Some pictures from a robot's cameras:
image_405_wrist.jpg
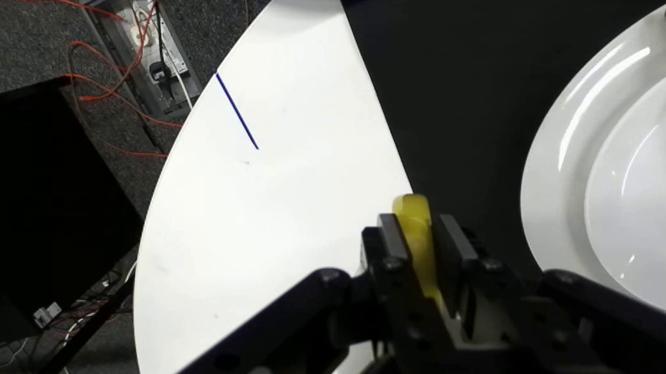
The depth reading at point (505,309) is 10 centimetres.
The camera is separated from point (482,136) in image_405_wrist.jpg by 30 centimetres.
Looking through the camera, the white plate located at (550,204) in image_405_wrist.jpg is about 29 centimetres away.
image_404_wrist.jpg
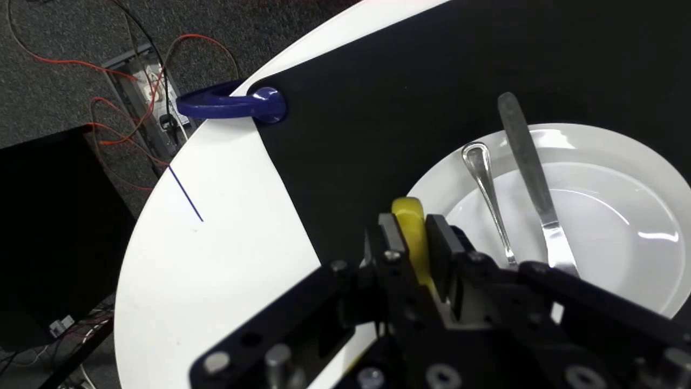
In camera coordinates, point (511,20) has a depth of 26 centimetres.
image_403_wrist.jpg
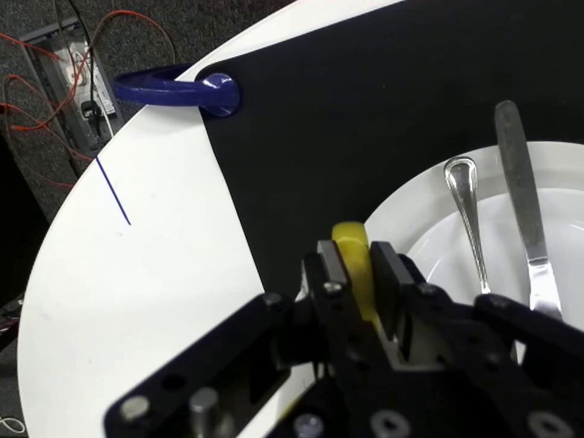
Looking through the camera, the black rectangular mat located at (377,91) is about 29 centimetres away.
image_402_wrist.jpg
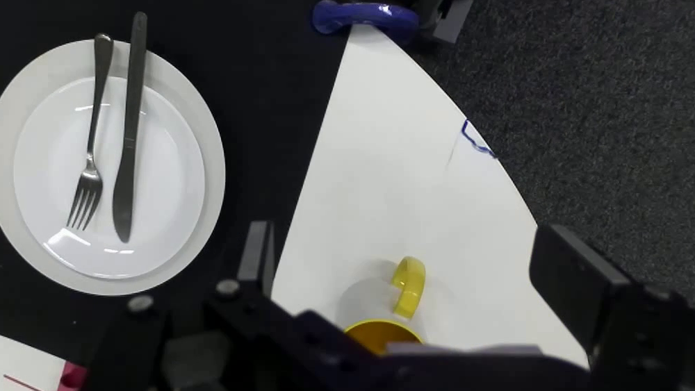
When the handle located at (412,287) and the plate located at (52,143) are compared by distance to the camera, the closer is the handle.
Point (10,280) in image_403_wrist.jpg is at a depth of 111 centimetres.
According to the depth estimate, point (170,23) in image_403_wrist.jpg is 98 centimetres from the camera.
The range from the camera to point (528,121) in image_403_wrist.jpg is 28 centimetres.
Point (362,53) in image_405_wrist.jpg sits 30 centimetres from the camera.
